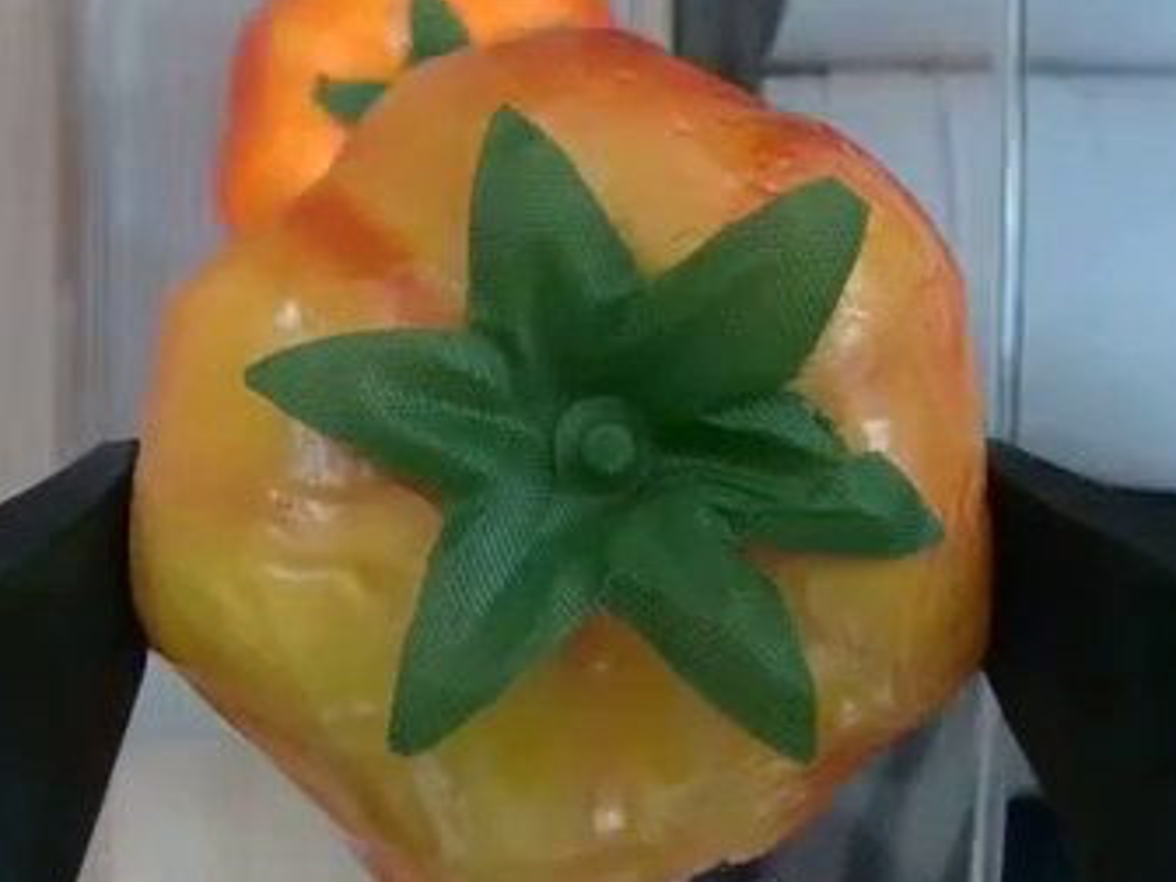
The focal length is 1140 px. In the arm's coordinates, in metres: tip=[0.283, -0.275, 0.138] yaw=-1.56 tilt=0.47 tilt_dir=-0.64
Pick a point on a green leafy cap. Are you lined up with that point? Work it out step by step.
Green leafy cap: pixel (600, 428)
Spot straight below the gripper: (556, 502)
Offset right in the image ≈ -0.006 m (measured in the arm's xy plane; from this camera angle, the point appears right of the landing spot)
Offset up in the image ≈ 0.009 m
Image right, in the arm's axes = (cos(yaw), sin(yaw)) = (cos(-1.56), sin(-1.56)) = (0.011, -1.000)
Image up, in the arm's axes = (-sin(yaw), cos(yaw)) = (1.000, 0.011)
Move = offset right × image right + offset up × image up = -0.006 × (0.011, -1.000) + 0.009 × (1.000, 0.011) = (0.009, 0.006) m
New position = tip + move = (0.283, -0.275) + (0.009, 0.006) = (0.292, -0.269) m
Distance to move = √(0.009² + 0.006²) = 0.011 m
Lined up (within 0.02 m)? 0.011 < 0.02, so yes
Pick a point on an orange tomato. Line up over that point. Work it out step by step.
Orange tomato: pixel (327, 33)
Spot straight below the gripper: (556, 502)
Offset right in the image ≈ -0.009 m
Offset up in the image ≈ 0.063 m
Image right, in the arm's axes = (cos(yaw), sin(yaw)) = (cos(-1.56), sin(-1.56)) = (0.011, -1.000)
Image up, in the arm's axes = (-sin(yaw), cos(yaw)) = (1.000, 0.011)
Move = offset right × image right + offset up × image up = -0.009 × (0.011, -1.000) + 0.063 × (1.000, 0.011) = (0.063, 0.010) m
New position = tip + move = (0.283, -0.275) + (0.063, 0.010) = (0.346, -0.265) m
Distance to move = √(0.063² + 0.010²) = 0.064 m
Lined up already (within 0.02 m)? 0.064 ≥ 0.02, so no
